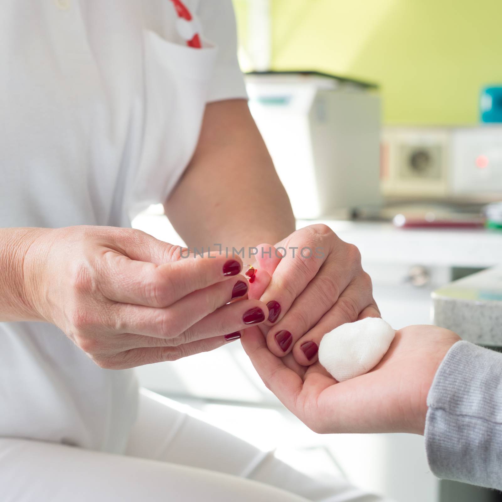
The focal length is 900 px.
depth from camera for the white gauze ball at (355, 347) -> 0.523m.
